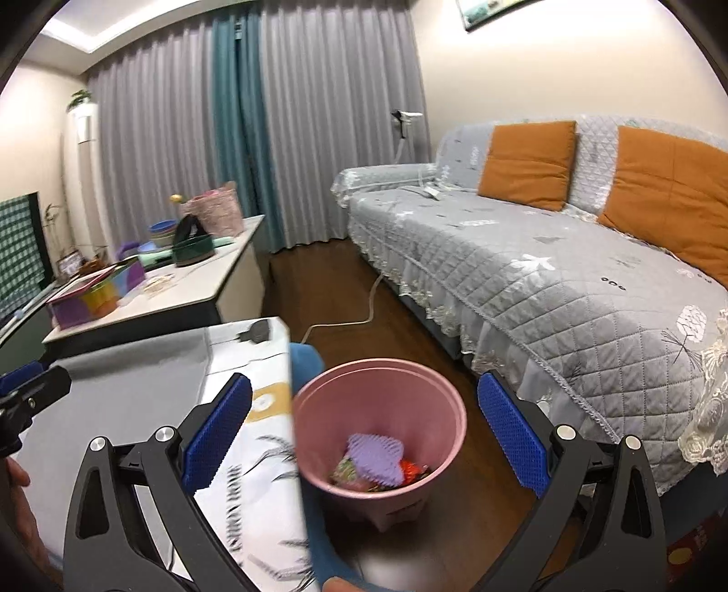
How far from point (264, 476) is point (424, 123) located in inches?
101.43

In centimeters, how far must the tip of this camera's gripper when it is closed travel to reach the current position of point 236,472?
23.0

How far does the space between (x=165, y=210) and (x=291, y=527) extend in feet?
8.155

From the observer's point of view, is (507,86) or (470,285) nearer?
(470,285)

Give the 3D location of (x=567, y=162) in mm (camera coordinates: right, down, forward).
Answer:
(767, -515, 754)

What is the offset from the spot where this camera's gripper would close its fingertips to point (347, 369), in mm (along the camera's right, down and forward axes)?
(-29, 81, 329)

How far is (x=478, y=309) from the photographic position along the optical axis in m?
0.568

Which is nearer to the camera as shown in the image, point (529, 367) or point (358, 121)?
point (529, 367)

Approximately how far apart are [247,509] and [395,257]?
3.105ft

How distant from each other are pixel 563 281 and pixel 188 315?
63.9 centimetres

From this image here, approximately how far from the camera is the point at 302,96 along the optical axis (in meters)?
1.790

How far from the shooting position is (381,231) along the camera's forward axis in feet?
3.771

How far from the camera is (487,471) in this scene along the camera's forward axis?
48.1 centimetres

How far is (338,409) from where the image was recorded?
467 millimetres

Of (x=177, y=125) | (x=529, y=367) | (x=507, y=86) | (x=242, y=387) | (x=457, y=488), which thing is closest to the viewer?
(x=242, y=387)

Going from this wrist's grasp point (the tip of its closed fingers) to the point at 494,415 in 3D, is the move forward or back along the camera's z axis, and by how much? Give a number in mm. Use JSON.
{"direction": "back", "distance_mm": 36}

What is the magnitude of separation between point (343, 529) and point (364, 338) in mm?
683

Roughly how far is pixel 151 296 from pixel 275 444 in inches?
18.42

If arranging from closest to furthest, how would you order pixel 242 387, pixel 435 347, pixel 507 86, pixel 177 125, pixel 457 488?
pixel 242 387
pixel 457 488
pixel 435 347
pixel 507 86
pixel 177 125

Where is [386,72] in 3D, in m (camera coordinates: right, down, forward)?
(0.197, -1.966, 1.836)

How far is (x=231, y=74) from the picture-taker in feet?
4.932

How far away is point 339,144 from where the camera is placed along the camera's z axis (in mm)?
2041

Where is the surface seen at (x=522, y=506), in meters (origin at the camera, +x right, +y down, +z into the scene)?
(0.320, 0.417, 0.378)

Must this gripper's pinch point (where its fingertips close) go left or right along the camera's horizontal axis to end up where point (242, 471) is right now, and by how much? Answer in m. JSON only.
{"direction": "left", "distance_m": 0.131}

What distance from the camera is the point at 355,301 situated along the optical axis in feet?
4.223

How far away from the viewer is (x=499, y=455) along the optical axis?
50.7 cm

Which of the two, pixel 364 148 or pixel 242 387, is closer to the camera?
pixel 242 387
